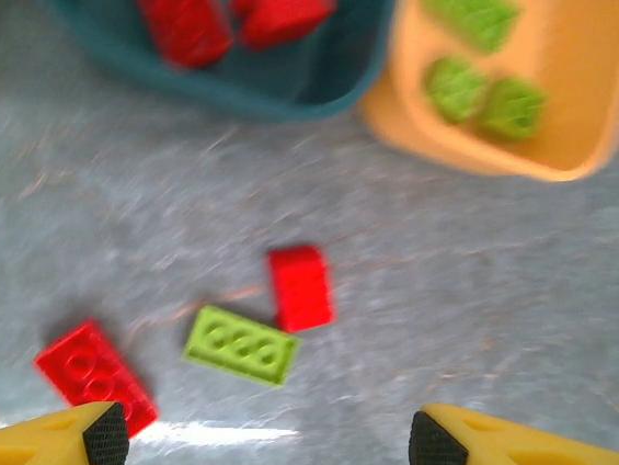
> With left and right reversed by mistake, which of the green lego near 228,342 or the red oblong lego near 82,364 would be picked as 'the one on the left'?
The green lego
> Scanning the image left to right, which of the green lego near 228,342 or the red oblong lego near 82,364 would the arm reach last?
The green lego
